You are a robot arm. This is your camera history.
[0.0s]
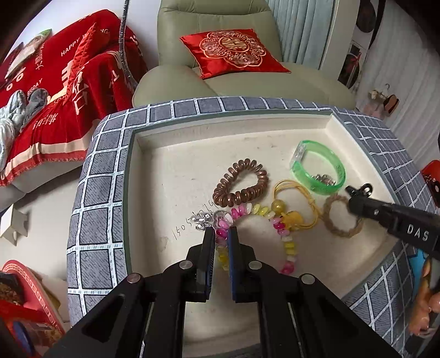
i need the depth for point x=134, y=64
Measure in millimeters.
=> 730 millimeters
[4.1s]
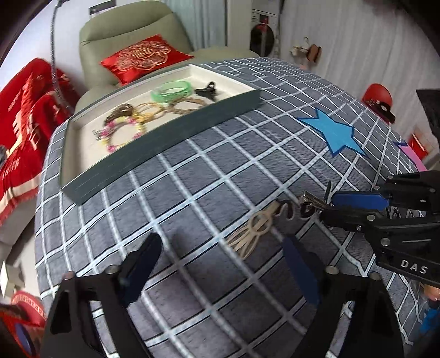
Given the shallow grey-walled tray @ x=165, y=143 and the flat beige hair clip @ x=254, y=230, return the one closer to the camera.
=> the flat beige hair clip
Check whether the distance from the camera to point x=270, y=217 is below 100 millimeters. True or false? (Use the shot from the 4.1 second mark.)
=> false
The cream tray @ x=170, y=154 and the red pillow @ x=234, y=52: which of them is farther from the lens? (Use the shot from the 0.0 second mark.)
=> the red pillow
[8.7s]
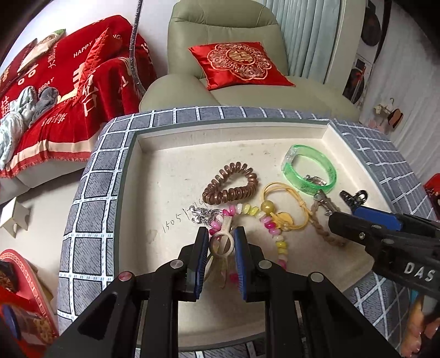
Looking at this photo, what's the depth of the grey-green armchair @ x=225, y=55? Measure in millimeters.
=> 608 millimeters
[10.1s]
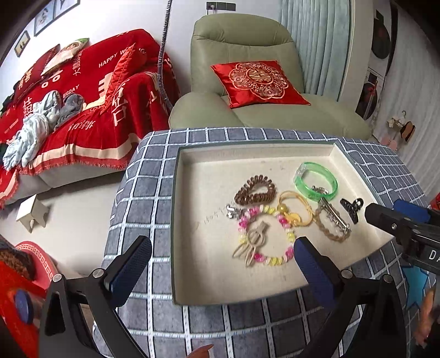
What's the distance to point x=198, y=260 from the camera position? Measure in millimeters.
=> 166 millimeters
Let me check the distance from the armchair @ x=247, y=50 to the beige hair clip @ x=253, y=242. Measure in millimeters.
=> 1134 millimeters
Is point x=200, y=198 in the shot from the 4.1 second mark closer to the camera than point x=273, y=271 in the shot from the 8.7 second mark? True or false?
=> false
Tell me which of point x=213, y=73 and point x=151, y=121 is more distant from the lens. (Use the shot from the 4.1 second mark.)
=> point x=213, y=73
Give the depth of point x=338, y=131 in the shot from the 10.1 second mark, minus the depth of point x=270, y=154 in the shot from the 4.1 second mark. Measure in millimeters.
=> 395 millimeters
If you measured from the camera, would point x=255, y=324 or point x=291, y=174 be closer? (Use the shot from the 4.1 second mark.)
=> point x=255, y=324
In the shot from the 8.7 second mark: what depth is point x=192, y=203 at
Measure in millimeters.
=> 157 millimeters
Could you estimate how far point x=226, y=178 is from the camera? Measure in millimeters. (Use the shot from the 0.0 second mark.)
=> 153 millimeters
